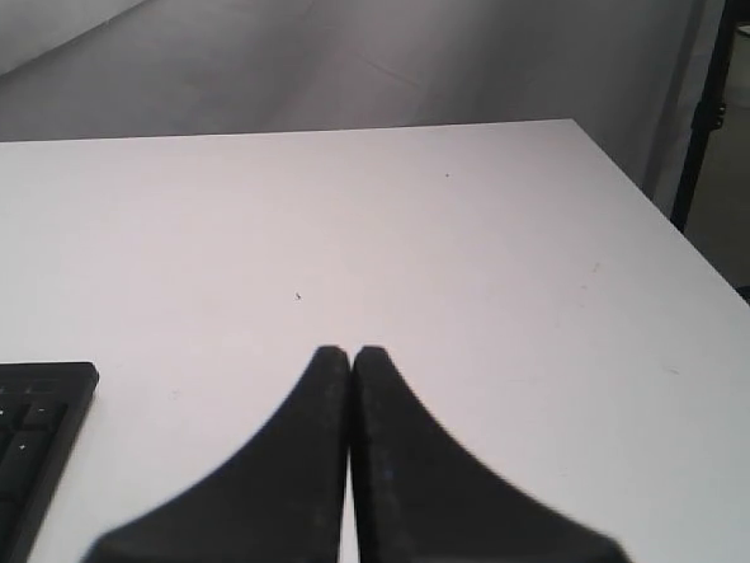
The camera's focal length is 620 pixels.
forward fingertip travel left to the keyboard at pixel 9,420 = 174 mm.
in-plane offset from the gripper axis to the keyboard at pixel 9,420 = Left by 170 mm and down by 121 mm.
